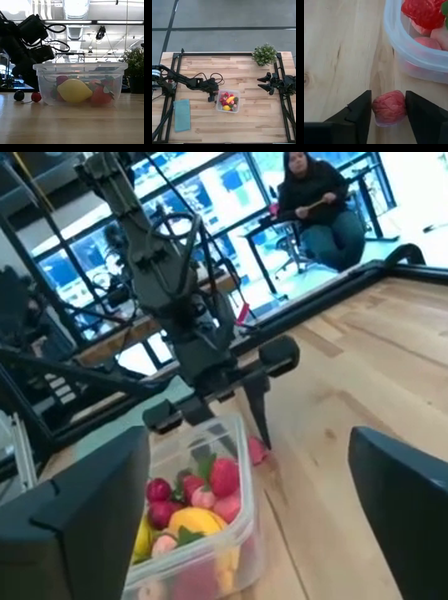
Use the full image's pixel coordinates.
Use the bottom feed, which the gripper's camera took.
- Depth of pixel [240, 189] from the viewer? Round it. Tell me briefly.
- Pixel [240, 189] is at a depth of 3.66 meters.
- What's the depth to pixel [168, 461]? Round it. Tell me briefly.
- Measured from the camera, pixel [168, 461] is 0.42 meters away.
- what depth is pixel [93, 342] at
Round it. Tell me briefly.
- The range from the camera to pixel [93, 342] is 2.00 meters.
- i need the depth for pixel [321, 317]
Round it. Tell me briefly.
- The picture puts pixel [321, 317] at a depth of 0.74 meters.
